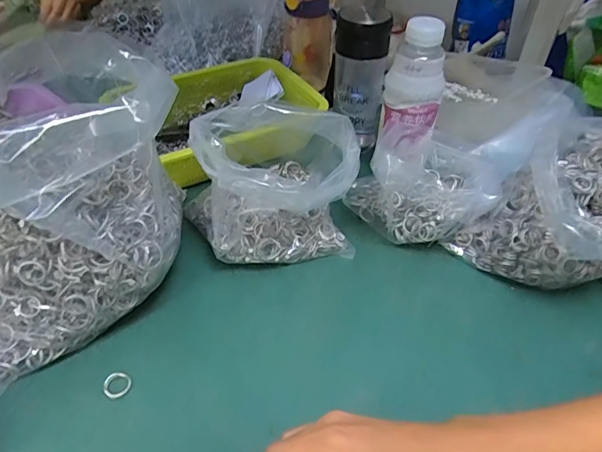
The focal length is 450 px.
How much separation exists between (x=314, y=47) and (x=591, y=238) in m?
0.51

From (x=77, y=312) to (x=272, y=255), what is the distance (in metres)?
0.19

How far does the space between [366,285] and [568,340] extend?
195mm

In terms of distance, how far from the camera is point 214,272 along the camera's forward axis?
0.48 m

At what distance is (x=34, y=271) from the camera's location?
0.34 metres

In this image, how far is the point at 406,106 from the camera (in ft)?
1.70

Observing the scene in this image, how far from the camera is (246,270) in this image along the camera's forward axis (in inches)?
18.97

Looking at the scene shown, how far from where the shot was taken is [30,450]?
344 millimetres

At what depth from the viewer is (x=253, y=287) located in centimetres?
47.8

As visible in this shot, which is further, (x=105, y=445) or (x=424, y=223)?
(x=424, y=223)

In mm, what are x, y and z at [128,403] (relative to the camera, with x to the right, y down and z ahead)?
(-143, 147, 375)

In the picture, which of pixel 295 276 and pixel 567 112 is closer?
pixel 295 276

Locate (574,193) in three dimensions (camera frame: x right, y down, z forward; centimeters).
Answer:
(25.8, -3.0, 42.7)

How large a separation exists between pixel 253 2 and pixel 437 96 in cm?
42.2

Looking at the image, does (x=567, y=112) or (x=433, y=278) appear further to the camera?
(x=567, y=112)

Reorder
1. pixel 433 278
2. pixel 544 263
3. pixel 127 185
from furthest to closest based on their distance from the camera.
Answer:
1. pixel 433 278
2. pixel 544 263
3. pixel 127 185

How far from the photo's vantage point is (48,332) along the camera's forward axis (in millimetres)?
376

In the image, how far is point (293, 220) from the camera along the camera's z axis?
1.558 feet

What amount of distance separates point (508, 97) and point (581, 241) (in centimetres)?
32.0

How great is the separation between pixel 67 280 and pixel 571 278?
45.2 centimetres

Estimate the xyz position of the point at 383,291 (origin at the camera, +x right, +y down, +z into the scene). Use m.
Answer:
(0.085, 0.068, 0.468)

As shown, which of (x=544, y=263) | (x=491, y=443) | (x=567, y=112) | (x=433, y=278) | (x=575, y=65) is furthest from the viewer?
(x=575, y=65)

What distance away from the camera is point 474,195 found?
0.46 meters
